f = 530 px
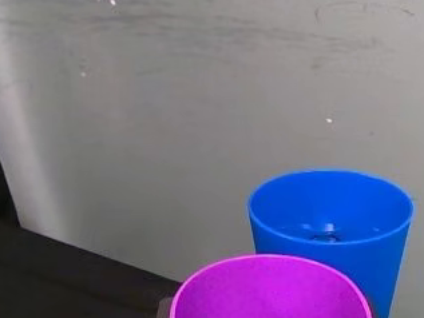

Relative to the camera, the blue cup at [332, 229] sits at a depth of 0.23 m.
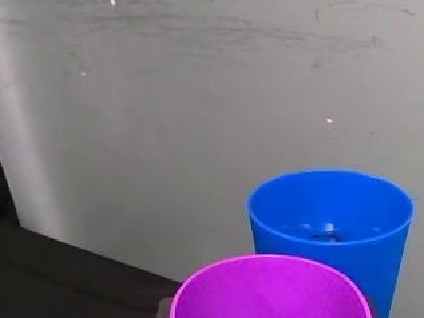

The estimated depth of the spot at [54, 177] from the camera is 0.99 m.
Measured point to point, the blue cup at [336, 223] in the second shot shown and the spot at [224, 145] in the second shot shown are 0.51 m apart.
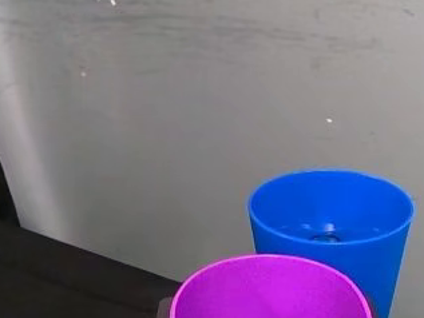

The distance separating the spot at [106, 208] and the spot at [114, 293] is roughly 0.52 m.
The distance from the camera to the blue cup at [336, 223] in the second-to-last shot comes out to 0.23 m.
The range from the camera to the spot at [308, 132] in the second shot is 0.66 m.
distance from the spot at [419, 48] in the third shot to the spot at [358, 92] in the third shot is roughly 0.09 m
